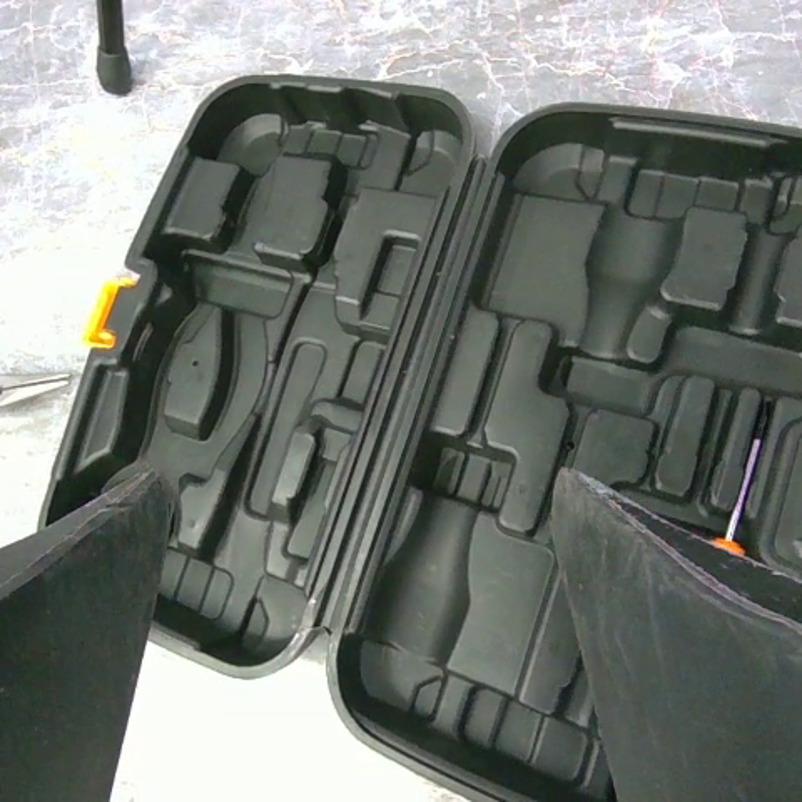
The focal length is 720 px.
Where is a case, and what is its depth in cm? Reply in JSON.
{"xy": [425, 321], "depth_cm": 28.5}
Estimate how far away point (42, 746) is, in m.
0.092
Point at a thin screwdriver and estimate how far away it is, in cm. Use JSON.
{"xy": [751, 466], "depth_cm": 23.9}
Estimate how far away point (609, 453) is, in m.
0.255
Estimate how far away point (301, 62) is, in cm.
37.3
